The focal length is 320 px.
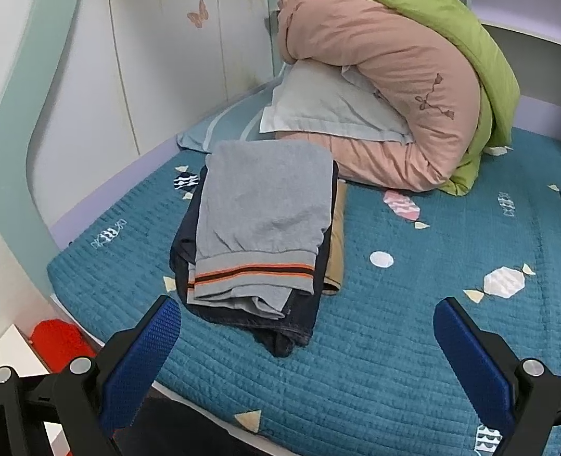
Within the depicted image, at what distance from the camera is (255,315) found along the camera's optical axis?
415mm

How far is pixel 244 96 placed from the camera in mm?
1100

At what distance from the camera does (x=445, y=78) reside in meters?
0.527

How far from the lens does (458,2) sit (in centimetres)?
58.4

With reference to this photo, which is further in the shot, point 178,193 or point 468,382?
point 178,193

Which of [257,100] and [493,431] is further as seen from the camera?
[257,100]

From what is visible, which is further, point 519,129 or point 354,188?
point 519,129

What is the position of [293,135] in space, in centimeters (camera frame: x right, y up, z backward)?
(2.9, 21.1, -70.8)

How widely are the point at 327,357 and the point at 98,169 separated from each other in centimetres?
63.1

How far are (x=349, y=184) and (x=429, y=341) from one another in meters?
0.419

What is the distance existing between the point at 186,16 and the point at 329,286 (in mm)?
801

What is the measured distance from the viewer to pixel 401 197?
26.24 inches

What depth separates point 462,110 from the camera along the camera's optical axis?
54.7 centimetres

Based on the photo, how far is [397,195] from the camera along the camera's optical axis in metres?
0.675

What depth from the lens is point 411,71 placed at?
545 mm

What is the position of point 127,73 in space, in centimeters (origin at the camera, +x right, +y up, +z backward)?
(-38.0, 36.4, -64.4)

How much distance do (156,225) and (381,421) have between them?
1.816 ft

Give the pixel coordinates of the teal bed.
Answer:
(411, 332)
